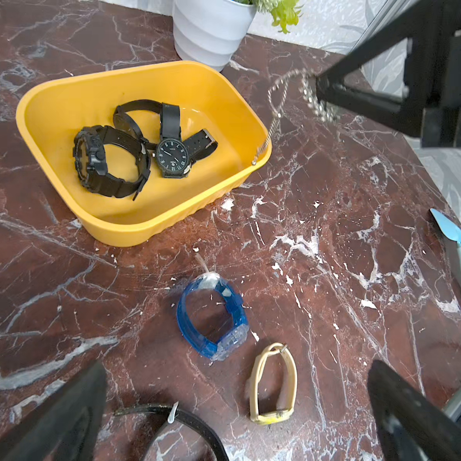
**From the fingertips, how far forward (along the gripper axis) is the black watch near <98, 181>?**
7.1 inches along the approach axis.

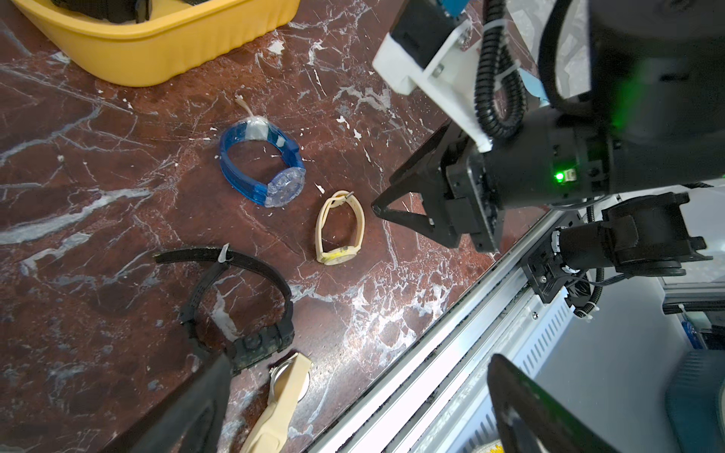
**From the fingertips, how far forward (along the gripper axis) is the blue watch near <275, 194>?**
5.4 inches along the approach axis.

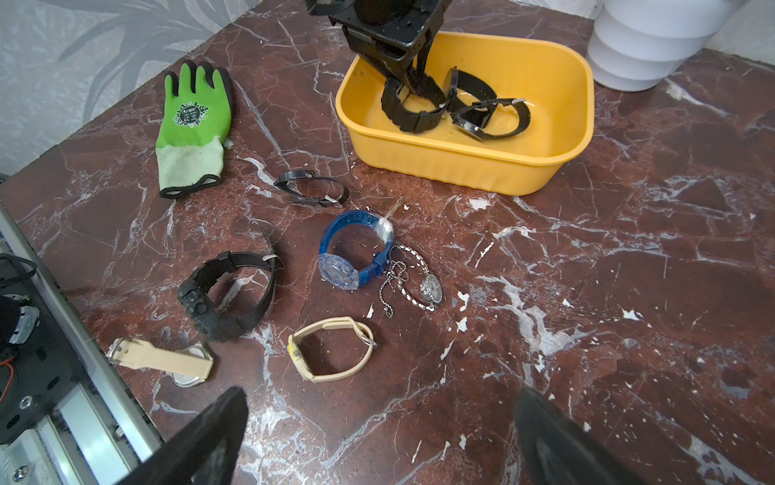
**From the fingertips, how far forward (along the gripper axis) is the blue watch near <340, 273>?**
5.6 inches along the approach axis.

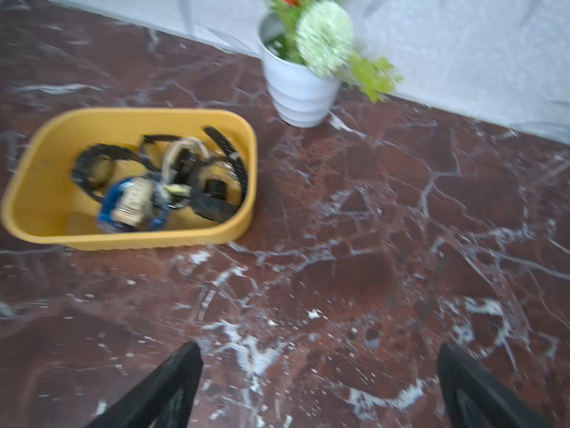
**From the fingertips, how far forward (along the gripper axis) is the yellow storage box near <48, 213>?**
7.2 inches along the approach axis.

